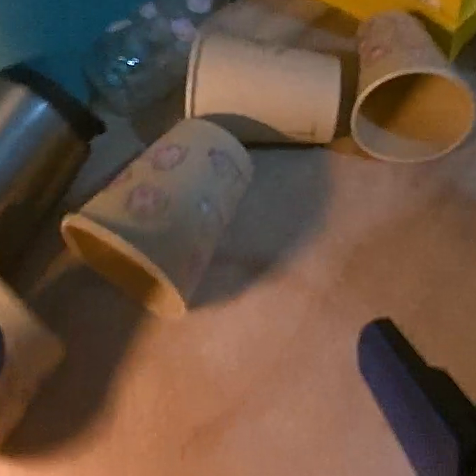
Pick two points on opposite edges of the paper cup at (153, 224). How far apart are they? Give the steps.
Actual size ~ 9.9 cm
Opposite edges: (112, 282), (222, 129)
Size in pixels = sqrt((222 - 112)**2 + (282 - 129)**2) = 188 px
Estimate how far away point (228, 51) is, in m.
0.22
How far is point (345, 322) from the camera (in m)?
0.20
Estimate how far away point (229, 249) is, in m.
0.23
